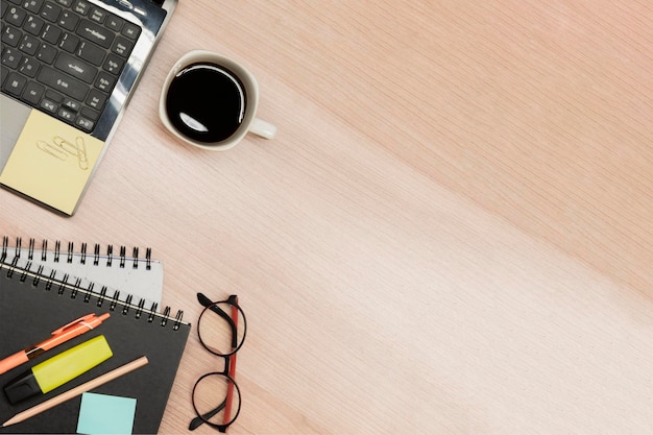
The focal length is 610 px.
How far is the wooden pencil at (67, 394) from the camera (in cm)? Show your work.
Opposite edges: (1, 425), (147, 359)
True size across the view ≈ 18.3 cm
Apparent size = sqrt((147 - 1)^2 + (425 - 359)^2) = 160 px
Depth = focal length * true size / apparent size = 610 * 18.3 / 160 = 69.8 cm
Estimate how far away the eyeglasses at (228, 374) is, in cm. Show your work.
Opposite edges: (231, 294), (222, 433)
True size across the view ≈ 16.9 cm
Apparent size = sqrt((231 - 222)^2 + (433 - 294)^2) = 139 px
Depth = focal length * true size / apparent size = 610 * 16.9 / 139 = 74.2 cm
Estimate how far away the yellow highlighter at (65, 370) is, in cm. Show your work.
Opposite edges: (5, 396), (109, 345)
True size across the view ≈ 13.2 cm
Apparent size = sqrt((109 - 5)^2 + (396 - 345)^2) = 116 px
Depth = focal length * true size / apparent size = 610 * 13.2 / 116 = 69.4 cm
